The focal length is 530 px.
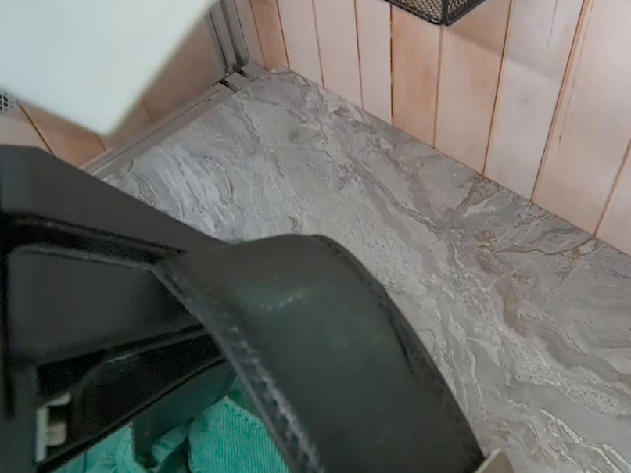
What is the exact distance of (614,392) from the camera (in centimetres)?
40.5

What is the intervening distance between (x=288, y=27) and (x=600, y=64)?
419mm

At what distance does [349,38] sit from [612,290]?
1.340ft

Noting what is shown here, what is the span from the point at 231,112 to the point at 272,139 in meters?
0.08

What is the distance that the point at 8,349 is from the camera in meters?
0.10

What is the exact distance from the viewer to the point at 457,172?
600 mm

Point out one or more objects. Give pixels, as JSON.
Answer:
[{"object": "belt", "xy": [348, 372]}]

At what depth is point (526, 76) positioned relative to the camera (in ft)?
1.57

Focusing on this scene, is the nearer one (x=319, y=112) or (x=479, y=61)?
(x=479, y=61)

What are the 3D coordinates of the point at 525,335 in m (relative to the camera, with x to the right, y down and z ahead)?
(0.195, 0.086, 0.456)

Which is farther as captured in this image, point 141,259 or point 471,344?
point 471,344

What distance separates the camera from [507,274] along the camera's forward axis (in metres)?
0.50

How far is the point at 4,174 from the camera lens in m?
0.12

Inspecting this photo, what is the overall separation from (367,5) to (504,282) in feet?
1.06

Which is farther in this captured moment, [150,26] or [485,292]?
[485,292]

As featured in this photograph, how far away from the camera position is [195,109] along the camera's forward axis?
747 mm

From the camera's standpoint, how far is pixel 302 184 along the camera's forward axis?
62.9cm

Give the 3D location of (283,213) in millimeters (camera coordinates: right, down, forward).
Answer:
(-29, -24, 605)
